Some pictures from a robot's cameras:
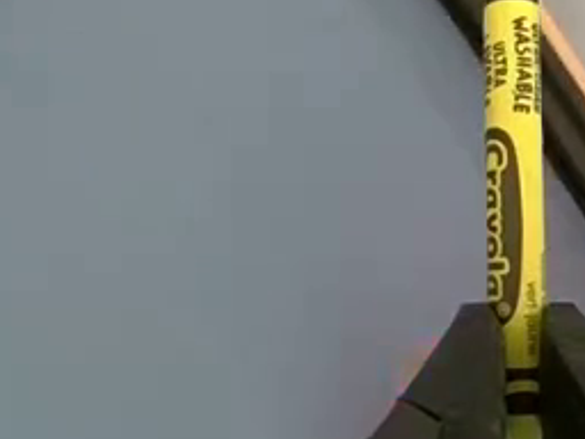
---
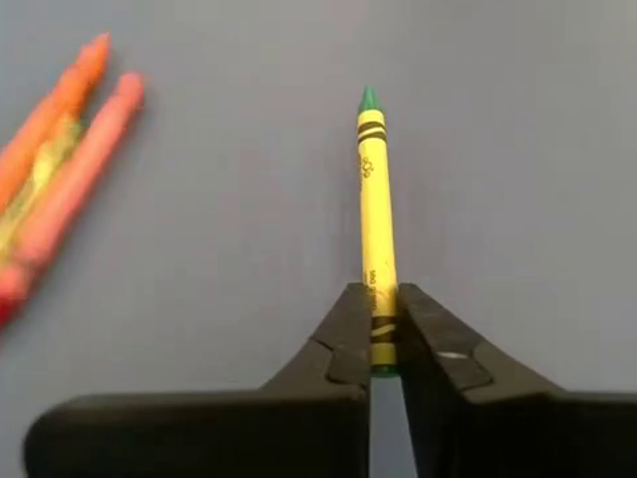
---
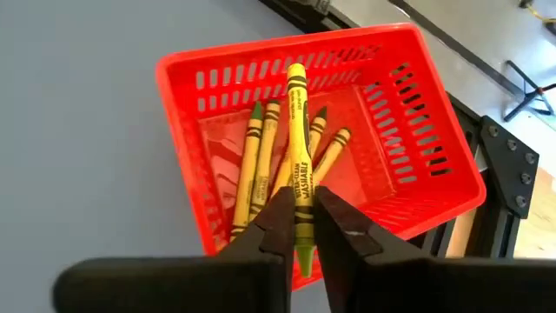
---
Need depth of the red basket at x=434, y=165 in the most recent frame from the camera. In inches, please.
~7.0 inches
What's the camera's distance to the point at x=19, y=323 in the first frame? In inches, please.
~10.5 inches
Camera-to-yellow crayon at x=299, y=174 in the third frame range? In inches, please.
~4.2 inches
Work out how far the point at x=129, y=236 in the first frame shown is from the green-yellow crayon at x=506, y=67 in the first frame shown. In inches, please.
~7.5 inches
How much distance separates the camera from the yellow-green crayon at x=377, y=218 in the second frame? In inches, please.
~4.5 inches
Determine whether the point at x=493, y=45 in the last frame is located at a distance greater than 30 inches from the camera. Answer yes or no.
yes
